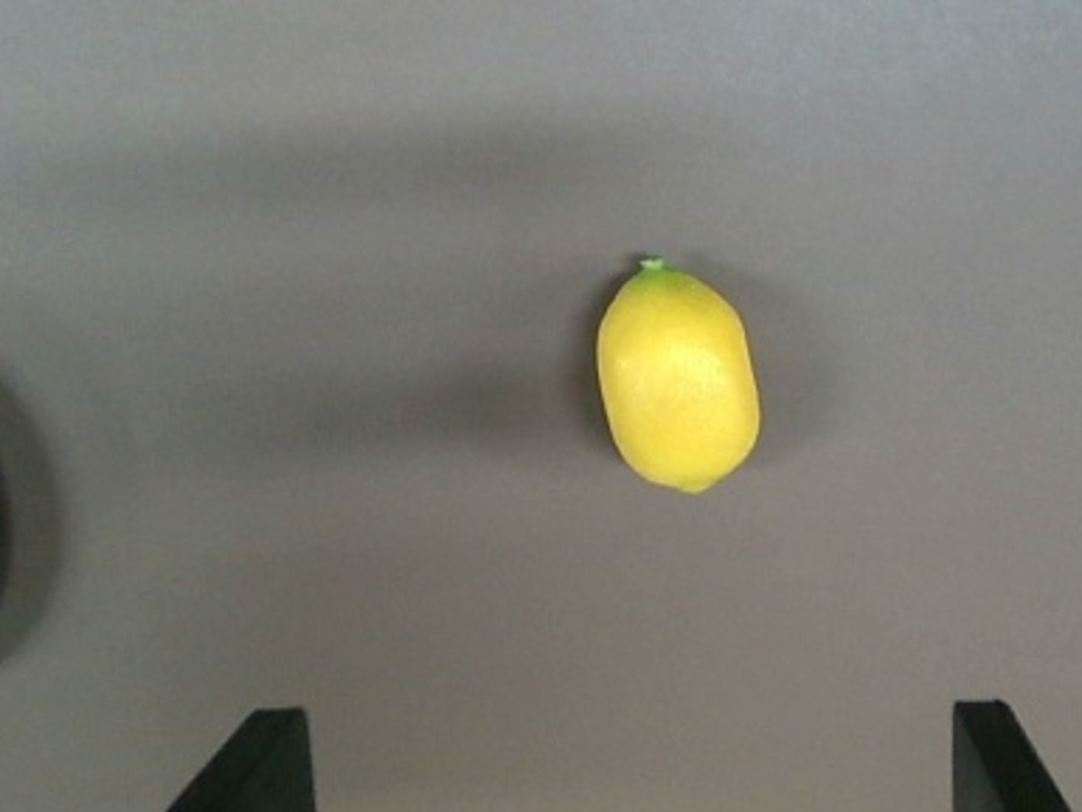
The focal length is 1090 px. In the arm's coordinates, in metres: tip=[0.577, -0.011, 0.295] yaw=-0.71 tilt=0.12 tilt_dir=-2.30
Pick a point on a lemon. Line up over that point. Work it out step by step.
Lemon: at (678, 380)
Going straight down, the gripper lands at: (671, 323)
Error right in the image ~ 0.003 m
Error up in the image ~ -0.020 m
Image right, in the arm's axes = (cos(yaw), sin(yaw)) = (cos(-0.71), sin(-0.71)) = (0.758, -0.652)
Image up, in the arm's axes = (-sin(yaw), cos(yaw)) = (0.652, 0.758)
Move = error right * image right + error up * image up = 0.003 * (0.758, -0.652) + (-0.020) * (0.652, 0.758) = (-0.011, -0.017) m
New position = tip + move = (0.577, -0.011) + (-0.011, -0.017) = (0.566, -0.028) m
Length of the move = sqrt((-0.011)**2 + (-0.017)**2) = 0.02025 m
Lined up before moving (within 0.02 m)? 0.02025 >= 0.02, so no
